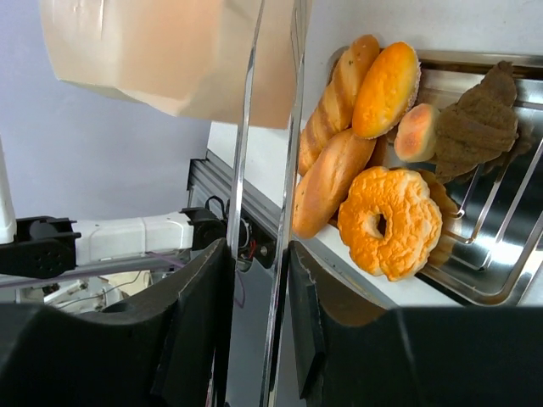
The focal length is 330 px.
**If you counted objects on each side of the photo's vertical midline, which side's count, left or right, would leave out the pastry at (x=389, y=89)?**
left

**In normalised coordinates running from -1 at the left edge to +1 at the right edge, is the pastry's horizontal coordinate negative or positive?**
positive

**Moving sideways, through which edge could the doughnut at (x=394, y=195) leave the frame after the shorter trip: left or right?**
right

